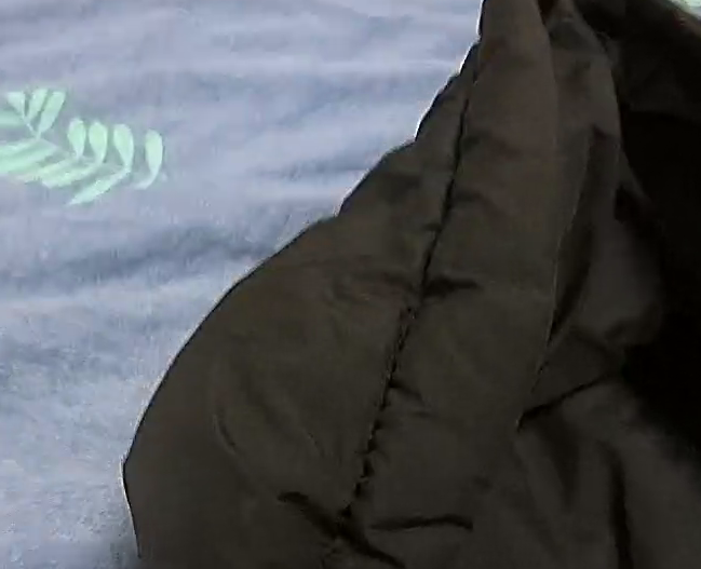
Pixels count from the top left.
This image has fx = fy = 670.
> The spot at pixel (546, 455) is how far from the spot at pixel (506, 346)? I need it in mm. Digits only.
75
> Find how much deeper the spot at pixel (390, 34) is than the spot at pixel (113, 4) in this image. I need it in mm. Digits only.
51
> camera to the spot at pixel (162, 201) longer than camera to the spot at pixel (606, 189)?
yes
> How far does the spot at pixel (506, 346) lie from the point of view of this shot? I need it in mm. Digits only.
121
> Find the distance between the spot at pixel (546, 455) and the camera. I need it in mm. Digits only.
181
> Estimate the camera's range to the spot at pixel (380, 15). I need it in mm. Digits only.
392
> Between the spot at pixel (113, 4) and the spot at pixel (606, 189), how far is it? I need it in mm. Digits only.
278
